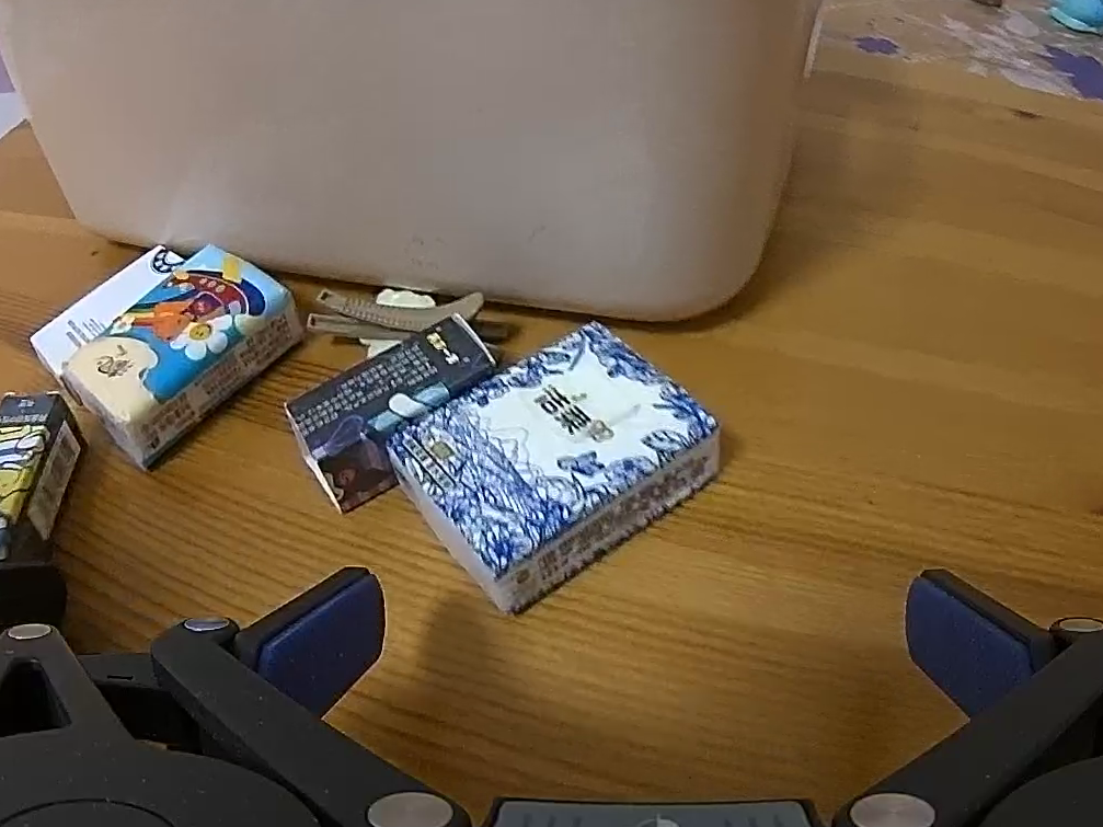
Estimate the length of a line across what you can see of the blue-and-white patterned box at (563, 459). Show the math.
Real span ≈ 4.9 cm
Opposite edges: (503, 372), (620, 542)
Span in the image = √((620 − 503)² + (542 − 372)²) = 206 px
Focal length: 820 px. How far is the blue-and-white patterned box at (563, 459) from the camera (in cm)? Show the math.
Depth = focal length × real span ÷ span in the image = 820 × 4.9 ÷ 206 = 19.5 cm
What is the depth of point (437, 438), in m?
0.181
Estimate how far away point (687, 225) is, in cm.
20.5
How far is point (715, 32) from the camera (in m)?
0.163
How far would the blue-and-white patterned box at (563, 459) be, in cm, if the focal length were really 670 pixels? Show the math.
Depth = focal length × real span ÷ span in the image = 670 × 4.9 ÷ 206 = 15.9 cm
